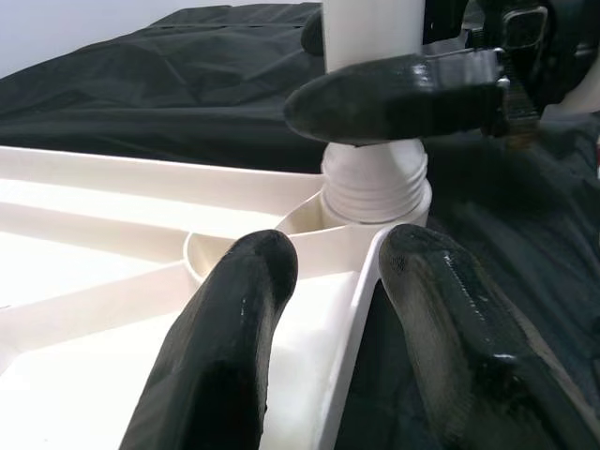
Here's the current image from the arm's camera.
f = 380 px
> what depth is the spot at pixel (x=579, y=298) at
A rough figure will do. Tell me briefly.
About 185 millimeters.
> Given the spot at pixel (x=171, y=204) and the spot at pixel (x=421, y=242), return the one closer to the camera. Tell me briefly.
The spot at pixel (x=421, y=242) is nearer the lens.
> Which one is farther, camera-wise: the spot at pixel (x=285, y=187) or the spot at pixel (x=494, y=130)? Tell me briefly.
I'd go with the spot at pixel (x=285, y=187).
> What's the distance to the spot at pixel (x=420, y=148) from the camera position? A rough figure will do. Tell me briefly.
The spot at pixel (x=420, y=148) sits about 164 millimeters away.
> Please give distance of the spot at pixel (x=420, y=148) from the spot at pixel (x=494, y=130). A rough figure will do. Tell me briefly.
Roughly 47 millimeters in a straight line.
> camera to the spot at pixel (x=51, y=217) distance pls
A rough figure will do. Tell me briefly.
I'd say 243 millimeters.
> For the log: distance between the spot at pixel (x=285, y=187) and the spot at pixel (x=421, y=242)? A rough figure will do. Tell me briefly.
The distance is about 131 millimeters.
